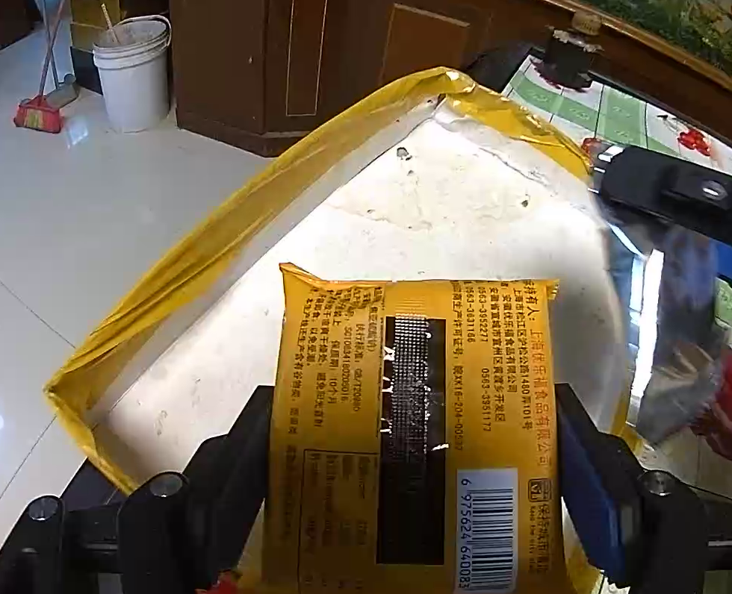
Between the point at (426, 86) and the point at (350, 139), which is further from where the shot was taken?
the point at (426, 86)
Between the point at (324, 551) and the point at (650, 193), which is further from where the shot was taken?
the point at (650, 193)
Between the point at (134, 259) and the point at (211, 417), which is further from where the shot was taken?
the point at (134, 259)
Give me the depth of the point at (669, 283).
11.5 centimeters
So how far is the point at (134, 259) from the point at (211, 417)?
119.3 centimeters
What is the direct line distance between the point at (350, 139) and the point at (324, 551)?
19.7 centimeters
